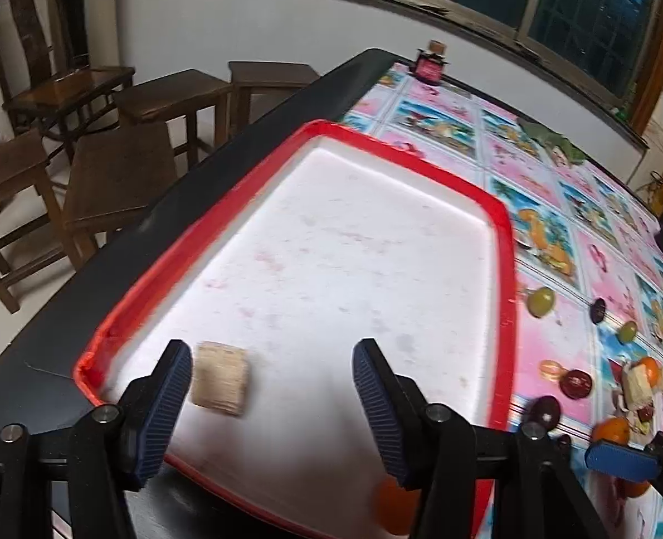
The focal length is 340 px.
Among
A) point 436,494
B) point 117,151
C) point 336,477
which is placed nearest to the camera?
point 436,494

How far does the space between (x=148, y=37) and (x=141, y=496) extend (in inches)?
79.07

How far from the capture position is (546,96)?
1102mm

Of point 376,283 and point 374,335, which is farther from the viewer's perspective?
point 376,283

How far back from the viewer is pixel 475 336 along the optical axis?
224mm

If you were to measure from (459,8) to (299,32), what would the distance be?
2.352ft

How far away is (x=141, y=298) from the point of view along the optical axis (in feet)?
0.509

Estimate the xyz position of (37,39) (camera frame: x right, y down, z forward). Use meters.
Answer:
(-1.129, -0.939, 0.746)

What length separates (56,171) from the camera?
3.894 ft

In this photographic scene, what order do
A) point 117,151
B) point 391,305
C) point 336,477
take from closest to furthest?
1. point 336,477
2. point 391,305
3. point 117,151

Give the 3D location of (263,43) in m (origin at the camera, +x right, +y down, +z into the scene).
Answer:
(-0.270, -1.029, 1.294)

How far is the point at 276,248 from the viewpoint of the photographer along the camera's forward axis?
0.753 feet

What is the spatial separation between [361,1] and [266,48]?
496 millimetres

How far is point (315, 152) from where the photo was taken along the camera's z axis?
320 mm

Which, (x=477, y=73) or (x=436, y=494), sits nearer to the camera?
(x=436, y=494)

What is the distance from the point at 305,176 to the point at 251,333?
0.159 metres

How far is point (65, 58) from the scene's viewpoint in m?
0.990

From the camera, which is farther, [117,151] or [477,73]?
[477,73]

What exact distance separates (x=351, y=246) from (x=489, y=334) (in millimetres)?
121

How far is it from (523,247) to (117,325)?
354 mm

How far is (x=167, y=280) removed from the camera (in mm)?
174

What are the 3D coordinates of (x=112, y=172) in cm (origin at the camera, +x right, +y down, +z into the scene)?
(-48.7, -22.1, 63.8)

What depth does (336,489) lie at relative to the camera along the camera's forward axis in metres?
0.143
